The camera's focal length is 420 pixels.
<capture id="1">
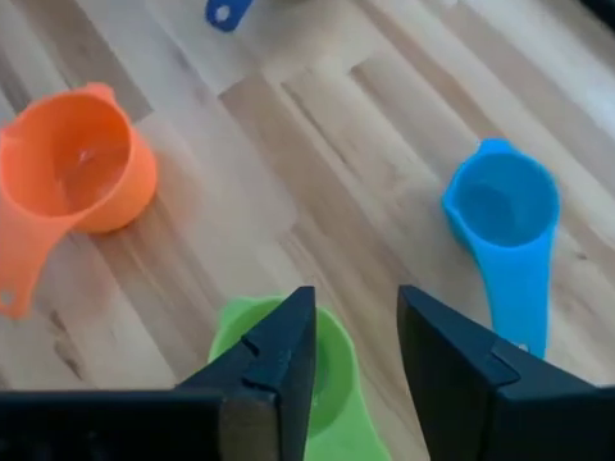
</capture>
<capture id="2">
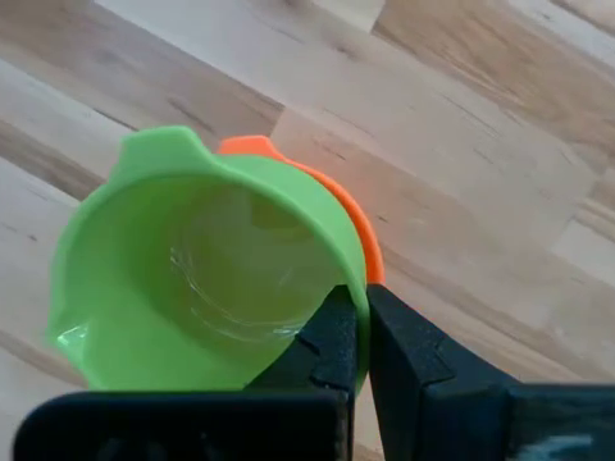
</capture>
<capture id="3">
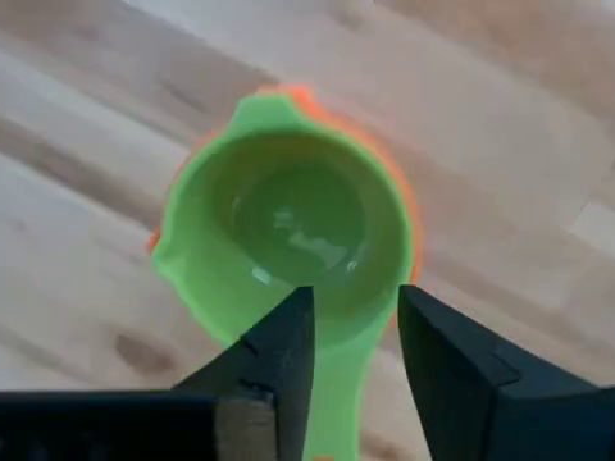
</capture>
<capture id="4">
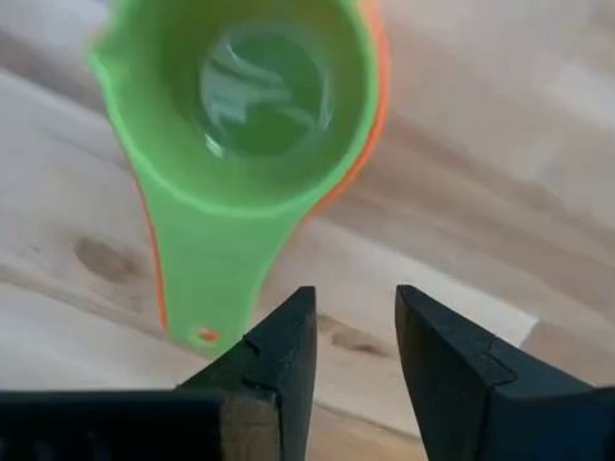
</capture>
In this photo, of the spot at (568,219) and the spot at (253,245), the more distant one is the spot at (568,219).
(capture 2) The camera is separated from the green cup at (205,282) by 14.1 centimetres.
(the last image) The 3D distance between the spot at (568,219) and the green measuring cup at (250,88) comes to 15.2 centimetres.
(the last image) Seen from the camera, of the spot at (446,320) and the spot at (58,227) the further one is the spot at (58,227).
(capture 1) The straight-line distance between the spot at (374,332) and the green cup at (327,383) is 5.7 centimetres.
